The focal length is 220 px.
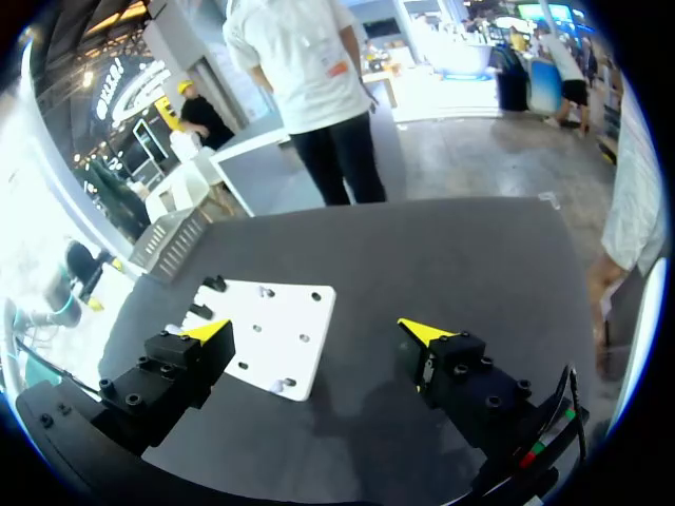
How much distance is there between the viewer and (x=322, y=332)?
26.7cm

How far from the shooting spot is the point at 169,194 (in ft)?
4.926

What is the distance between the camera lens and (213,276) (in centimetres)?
43.6

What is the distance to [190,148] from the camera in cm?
276.7

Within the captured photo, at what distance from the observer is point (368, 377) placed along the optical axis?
0.213 m

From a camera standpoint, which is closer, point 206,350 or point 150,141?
point 206,350

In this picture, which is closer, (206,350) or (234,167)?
(206,350)

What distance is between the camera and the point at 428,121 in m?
2.069

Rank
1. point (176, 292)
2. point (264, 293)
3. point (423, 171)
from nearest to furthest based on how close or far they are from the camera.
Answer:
point (264, 293)
point (176, 292)
point (423, 171)

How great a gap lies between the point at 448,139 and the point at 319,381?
2.199 metres

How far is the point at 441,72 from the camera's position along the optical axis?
2062 millimetres

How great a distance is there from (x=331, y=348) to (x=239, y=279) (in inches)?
9.03

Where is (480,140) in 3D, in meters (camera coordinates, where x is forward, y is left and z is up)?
(1.521, -1.440, 0.974)

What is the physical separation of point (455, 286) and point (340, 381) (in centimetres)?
17.8

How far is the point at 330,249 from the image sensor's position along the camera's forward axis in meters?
0.363

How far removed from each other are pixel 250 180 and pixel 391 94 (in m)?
2.062

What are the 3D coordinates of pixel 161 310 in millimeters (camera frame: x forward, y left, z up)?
(432, 404, -161)

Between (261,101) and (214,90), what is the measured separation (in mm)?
742

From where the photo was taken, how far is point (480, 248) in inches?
9.92

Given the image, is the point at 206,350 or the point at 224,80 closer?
the point at 206,350

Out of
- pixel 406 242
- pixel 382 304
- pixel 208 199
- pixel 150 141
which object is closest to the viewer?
pixel 382 304

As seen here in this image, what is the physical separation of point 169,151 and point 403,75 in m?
4.382

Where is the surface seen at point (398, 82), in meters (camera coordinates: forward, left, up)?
(2.340, -1.011, 2.244)
